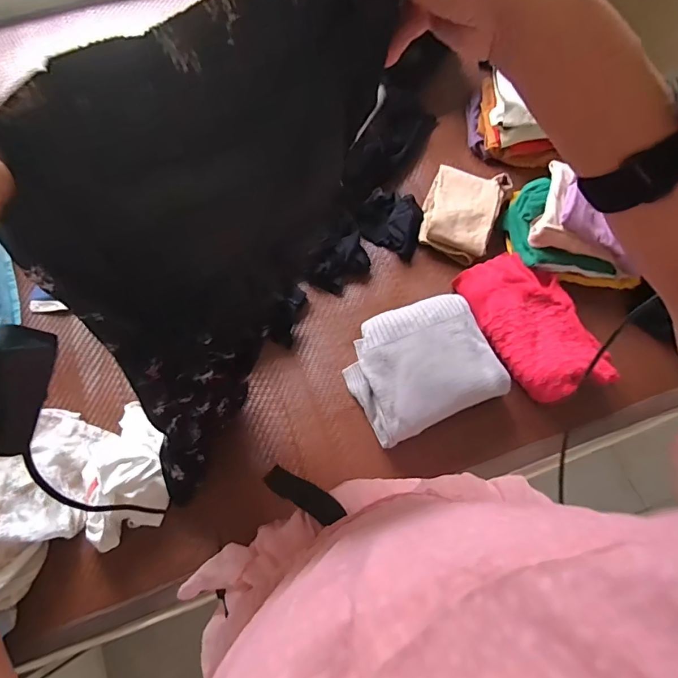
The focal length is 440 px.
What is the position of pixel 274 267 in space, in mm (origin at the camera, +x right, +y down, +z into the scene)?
(-126, -139, 856)

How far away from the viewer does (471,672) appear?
0.164m

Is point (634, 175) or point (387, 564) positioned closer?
point (387, 564)

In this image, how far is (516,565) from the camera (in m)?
0.183

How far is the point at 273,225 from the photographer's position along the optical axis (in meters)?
0.847

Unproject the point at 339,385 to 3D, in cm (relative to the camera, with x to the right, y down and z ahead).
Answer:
(-0.1, 9.2, 86.3)

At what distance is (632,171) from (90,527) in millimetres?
836

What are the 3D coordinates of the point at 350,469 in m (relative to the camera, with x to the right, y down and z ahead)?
(0.021, 0.239, 0.808)

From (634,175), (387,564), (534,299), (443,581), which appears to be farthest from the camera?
(534,299)

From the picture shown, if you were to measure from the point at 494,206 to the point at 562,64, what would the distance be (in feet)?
2.462

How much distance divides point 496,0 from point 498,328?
703 millimetres

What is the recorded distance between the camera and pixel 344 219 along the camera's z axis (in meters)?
0.906

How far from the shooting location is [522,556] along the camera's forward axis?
186 millimetres

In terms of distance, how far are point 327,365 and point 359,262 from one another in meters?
0.223

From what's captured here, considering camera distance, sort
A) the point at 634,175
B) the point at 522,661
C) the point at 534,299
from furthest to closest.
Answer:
the point at 534,299
the point at 634,175
the point at 522,661

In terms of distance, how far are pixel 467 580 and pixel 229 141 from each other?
760 millimetres

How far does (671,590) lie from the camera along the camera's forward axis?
0.540 feet

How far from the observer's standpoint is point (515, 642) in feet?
0.549

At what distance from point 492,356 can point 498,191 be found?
37.0 centimetres

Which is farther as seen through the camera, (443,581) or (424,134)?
(424,134)

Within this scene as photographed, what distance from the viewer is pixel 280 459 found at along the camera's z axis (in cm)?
81.0

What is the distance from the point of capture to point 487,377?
807 mm
